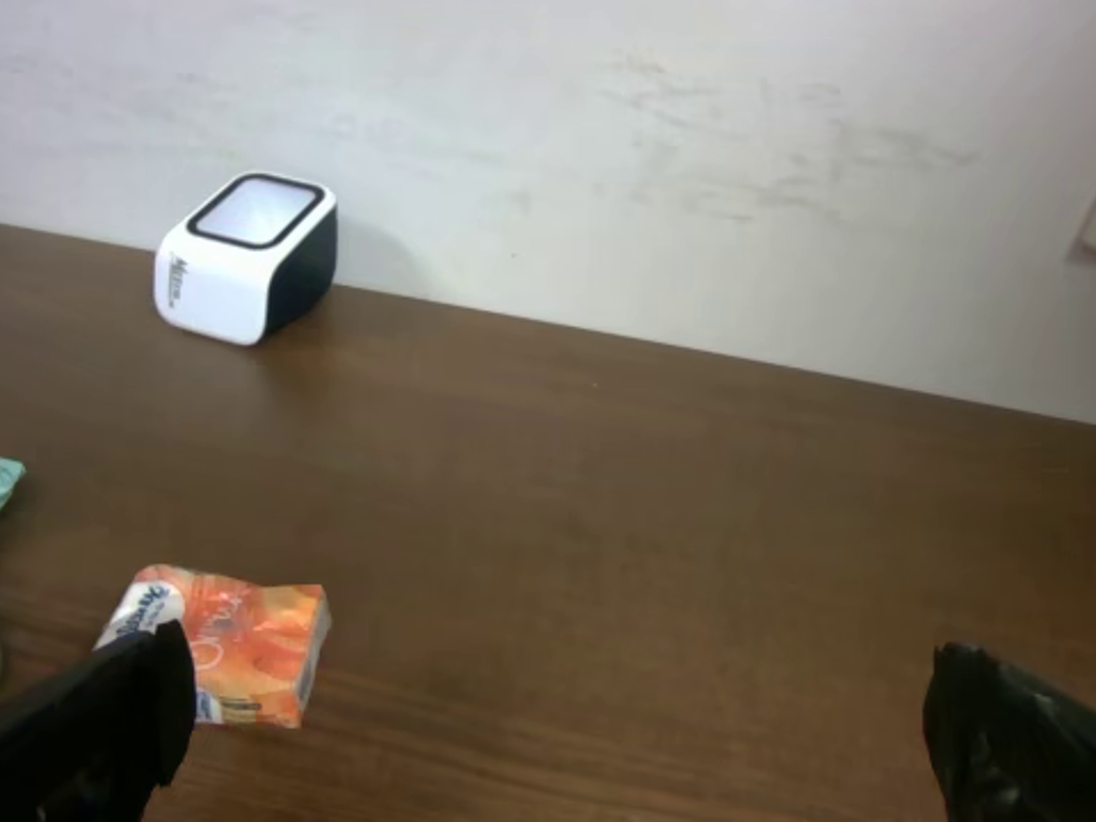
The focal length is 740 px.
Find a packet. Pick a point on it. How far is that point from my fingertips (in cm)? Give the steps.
Where the fingertips would meet: pixel (539, 680), depth ≈ 9.5 cm
Packet: pixel (256, 629), depth ≈ 27.5 cm
Ahead = object depth - fingertip depth = 27.5 - 9.5 = 18.0 cm
Right of the fingertips ≈ -10.6 cm
Down from the fingertips ≈ 4.7 cm
Total distance = sqrt(ahead^2 + right^2 + down^2) = sqrt(18.0^2 + (-10.6)^2 + 4.7^2) = 21.4 cm
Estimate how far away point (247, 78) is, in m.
0.570
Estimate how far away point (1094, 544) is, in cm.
45.5
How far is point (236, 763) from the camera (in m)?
0.256
